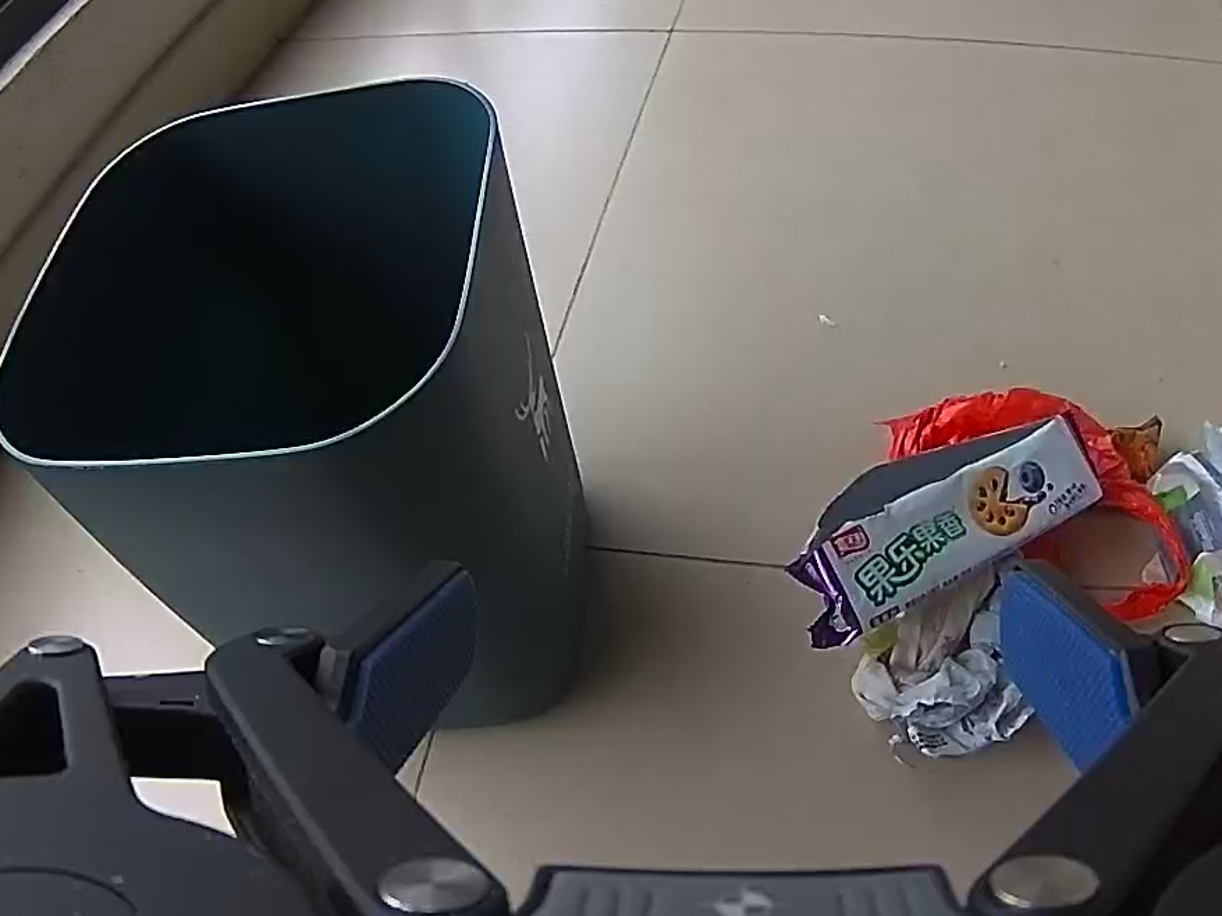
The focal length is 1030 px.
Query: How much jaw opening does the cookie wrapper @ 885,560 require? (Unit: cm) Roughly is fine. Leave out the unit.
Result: 5
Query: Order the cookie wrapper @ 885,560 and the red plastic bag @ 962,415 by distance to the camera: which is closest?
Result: cookie wrapper
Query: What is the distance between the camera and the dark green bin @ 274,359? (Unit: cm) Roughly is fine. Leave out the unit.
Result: 56
